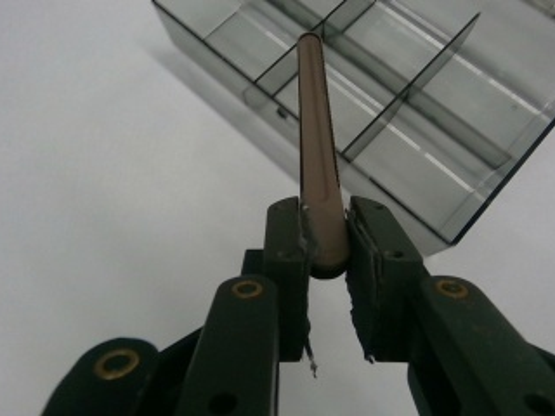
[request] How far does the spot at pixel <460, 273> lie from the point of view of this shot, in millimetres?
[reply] In camera coordinates, the spot at pixel <460, 273> has a depth of 184 mm.
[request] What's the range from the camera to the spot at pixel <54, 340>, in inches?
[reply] The spot at pixel <54, 340> has a depth from the camera of 7.4 in.
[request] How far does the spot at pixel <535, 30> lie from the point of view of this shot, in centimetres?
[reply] Relative to the camera, the spot at pixel <535, 30> sits at a depth of 22.0 cm.
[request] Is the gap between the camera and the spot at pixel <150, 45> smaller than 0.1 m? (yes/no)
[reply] no
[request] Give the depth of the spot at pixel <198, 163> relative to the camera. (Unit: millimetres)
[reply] The spot at pixel <198, 163> is at a depth of 211 mm.
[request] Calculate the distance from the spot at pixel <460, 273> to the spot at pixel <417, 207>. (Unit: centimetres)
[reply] The segment joining the spot at pixel <460, 273> and the spot at pixel <417, 207> has a length of 3.9 cm.
